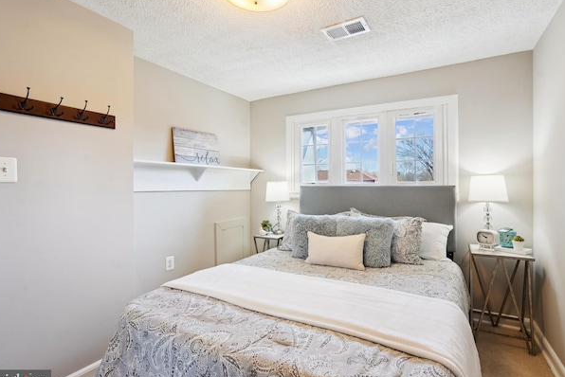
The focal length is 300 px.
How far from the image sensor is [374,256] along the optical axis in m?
2.22

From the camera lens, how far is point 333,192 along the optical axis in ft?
10.5

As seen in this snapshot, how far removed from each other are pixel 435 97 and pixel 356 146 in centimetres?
90

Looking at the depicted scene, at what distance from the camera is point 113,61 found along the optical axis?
2.10m

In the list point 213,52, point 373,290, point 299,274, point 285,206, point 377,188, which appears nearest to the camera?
point 373,290

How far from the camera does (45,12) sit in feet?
5.81

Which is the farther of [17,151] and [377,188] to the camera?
[377,188]

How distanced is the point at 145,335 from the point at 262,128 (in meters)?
2.96

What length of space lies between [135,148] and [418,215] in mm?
2635

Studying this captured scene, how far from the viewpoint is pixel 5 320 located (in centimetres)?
160

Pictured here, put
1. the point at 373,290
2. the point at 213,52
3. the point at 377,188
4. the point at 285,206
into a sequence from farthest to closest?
the point at 285,206
the point at 377,188
the point at 213,52
the point at 373,290

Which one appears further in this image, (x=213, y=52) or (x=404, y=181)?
(x=404, y=181)

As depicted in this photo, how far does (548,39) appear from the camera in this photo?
6.85 feet

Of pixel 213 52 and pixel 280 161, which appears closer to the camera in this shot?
pixel 213 52

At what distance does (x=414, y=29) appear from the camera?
2148 millimetres

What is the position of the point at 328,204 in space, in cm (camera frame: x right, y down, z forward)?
(51, 17, 323)

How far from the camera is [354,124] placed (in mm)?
3315

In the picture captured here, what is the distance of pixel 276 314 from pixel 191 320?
391mm

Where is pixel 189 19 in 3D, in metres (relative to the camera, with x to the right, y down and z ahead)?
(-0.63, -1.15, 2.03)

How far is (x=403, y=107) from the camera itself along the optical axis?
299 centimetres

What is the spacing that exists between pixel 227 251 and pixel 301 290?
6.50 ft

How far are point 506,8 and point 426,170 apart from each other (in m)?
1.42

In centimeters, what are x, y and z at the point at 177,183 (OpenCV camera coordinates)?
(-102, -5, 293)
